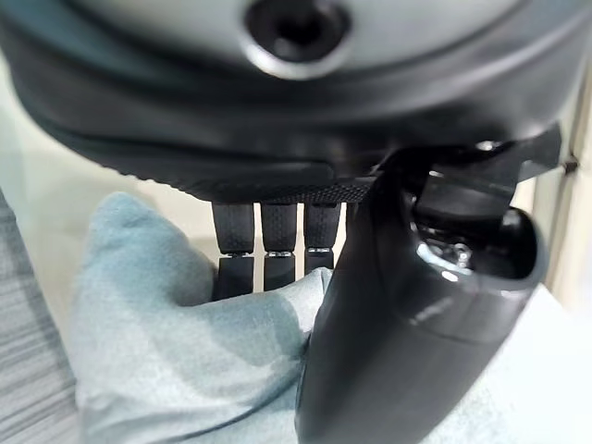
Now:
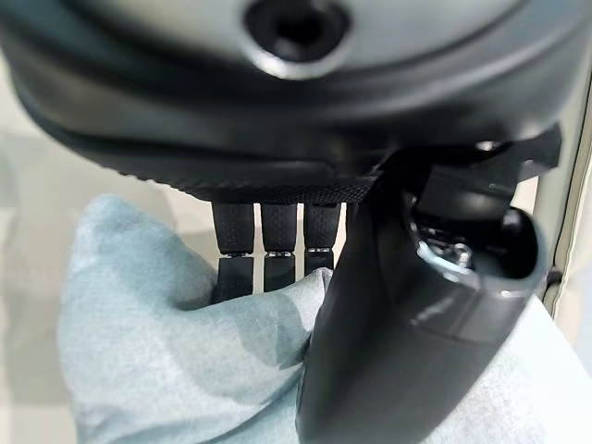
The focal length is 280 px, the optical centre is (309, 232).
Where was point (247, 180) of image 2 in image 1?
on the gripper
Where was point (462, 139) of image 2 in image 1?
on the gripper
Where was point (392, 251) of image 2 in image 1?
on the gripper
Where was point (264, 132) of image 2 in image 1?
on the gripper
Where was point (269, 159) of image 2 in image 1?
on the gripper
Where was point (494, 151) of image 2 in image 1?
on the gripper
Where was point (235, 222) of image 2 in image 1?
on the gripper
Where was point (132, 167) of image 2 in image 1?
on the gripper
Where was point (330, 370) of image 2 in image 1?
on the gripper
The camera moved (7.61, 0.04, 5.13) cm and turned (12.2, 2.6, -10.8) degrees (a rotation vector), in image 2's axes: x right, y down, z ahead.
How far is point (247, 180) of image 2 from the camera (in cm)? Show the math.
Match in image 1: it moves with the camera, so can't triangulate
Depth ≈ 7.6 cm
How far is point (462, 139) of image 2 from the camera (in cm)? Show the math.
Match in image 1: it moves with the camera, so can't triangulate
Depth ≈ 5.9 cm
